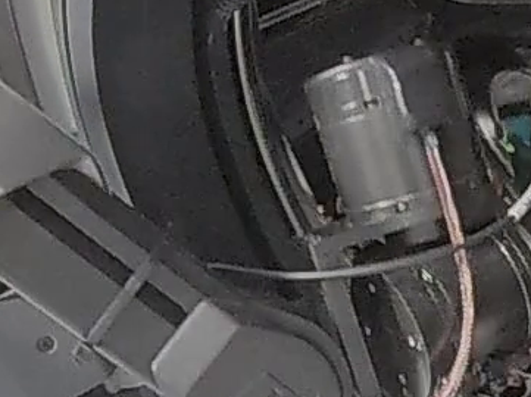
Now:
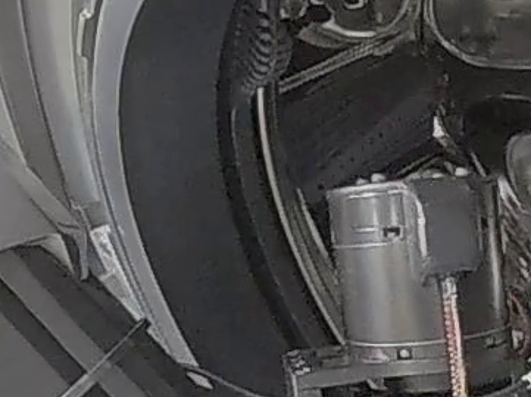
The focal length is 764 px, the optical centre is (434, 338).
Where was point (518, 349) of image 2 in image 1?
moved
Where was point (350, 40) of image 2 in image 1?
out of view
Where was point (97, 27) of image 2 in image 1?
out of view
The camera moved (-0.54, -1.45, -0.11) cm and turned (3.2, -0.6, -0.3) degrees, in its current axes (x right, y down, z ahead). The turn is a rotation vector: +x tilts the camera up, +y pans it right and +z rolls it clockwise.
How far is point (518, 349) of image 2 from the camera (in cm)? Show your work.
Same point in image 1: it moved, so can't triangulate
Estimated depth ≈ 24.3 cm
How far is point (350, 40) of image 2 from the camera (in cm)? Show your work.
Same point in image 1: out of view, so can't triangulate
Estimated depth ≈ 49.8 cm
